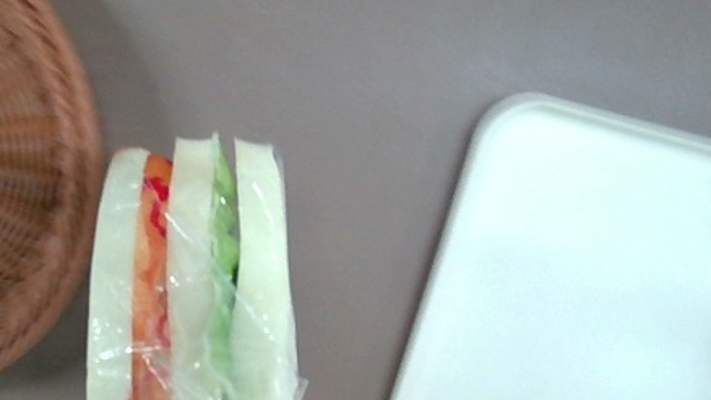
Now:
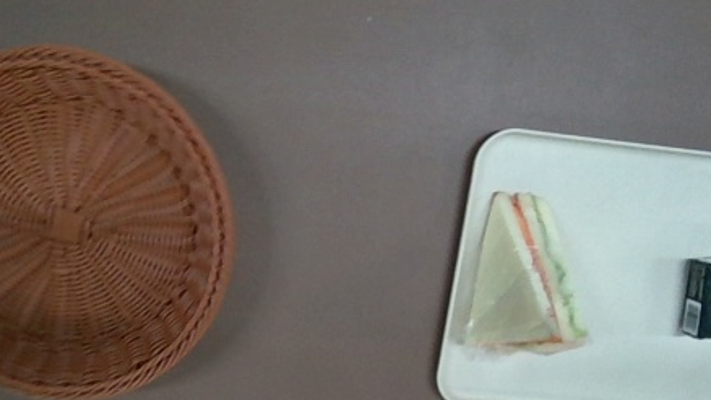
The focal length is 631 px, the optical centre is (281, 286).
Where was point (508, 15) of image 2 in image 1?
out of view
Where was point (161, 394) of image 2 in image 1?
[5, 399]
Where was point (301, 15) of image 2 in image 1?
out of view
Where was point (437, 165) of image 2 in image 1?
[421, 138]
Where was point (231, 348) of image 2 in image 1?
hidden
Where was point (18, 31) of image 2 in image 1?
out of view
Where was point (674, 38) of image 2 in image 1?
out of view
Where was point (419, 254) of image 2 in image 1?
[379, 262]
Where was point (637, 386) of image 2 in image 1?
out of view
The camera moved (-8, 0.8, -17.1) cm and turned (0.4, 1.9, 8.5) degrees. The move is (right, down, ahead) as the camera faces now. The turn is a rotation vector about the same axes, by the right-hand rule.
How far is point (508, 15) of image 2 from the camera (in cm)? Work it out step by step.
In image 1: out of view, so can't triangulate
Estimated depth ~ 53.7 cm
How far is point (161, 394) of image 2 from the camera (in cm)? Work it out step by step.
In image 1: (5, 399)
Lens distortion: small
Corrected for the turn = (5, 399) rotated by (-0.4, -1.9, -8.5) degrees = (0, 447)
Shift in x = 0 - 161 = -161 px
Pixels from centre = 0 - 281 = -281 px
Depth = (focal length * move right - pixels from centre * move ahead) / shift = (631 * (-8) - (-281) * (-17.1)) / (-161) = (-5048 - 4805.1) / (-161) = -9853.1 / (-161) = 61.2 cm
